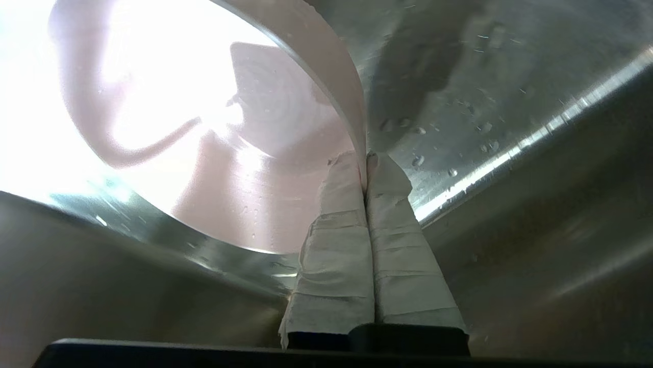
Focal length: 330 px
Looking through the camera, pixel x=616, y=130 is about 23.2 centimeters away.
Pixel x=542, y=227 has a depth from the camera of 24.7 centimeters.
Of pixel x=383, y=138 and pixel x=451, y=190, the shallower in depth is pixel x=383, y=138.
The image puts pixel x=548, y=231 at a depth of 24.5 centimeters.
